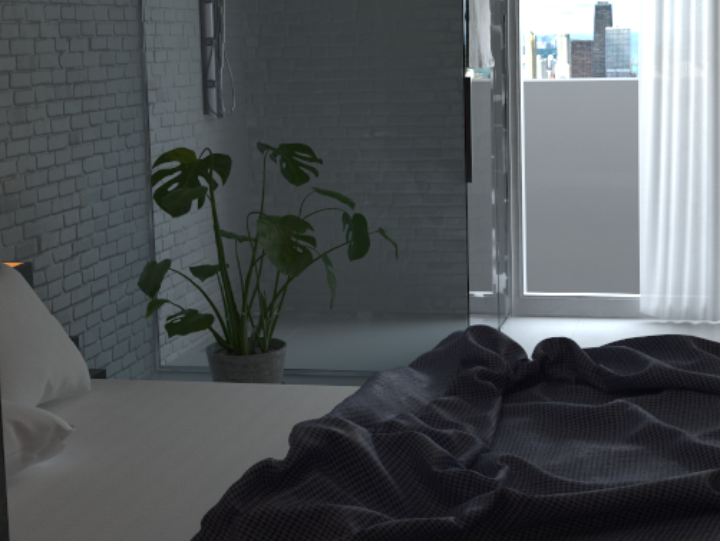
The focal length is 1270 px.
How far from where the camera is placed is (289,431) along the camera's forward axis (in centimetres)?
335

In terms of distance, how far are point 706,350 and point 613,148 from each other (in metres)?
3.14

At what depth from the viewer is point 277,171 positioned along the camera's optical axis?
17.8ft

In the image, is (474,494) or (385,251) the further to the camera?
(385,251)

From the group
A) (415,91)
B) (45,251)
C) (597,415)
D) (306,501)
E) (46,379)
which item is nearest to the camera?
(306,501)

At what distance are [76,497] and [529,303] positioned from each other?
3847mm

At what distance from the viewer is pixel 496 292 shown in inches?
240

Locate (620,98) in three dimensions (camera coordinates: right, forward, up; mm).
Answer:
(1300, 6218, 858)

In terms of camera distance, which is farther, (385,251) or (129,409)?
(385,251)

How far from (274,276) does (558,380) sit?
7.87ft

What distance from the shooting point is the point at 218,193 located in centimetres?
551

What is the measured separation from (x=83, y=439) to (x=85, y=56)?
2098 millimetres

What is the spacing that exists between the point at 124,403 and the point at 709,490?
183cm

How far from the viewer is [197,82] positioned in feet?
17.9

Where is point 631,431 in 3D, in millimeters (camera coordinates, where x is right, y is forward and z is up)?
(614, 2857, -363)

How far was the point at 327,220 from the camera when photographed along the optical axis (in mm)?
5408

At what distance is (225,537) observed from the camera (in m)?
2.43

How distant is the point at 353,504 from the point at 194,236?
10.6ft

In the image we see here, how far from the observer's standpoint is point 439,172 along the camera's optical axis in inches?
207

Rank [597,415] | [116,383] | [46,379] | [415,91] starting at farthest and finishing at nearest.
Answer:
[415,91]
[116,383]
[46,379]
[597,415]

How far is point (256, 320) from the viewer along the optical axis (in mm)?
5580

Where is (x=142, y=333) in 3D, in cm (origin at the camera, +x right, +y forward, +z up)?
(-93, 559, -27)

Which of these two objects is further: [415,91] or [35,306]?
[415,91]
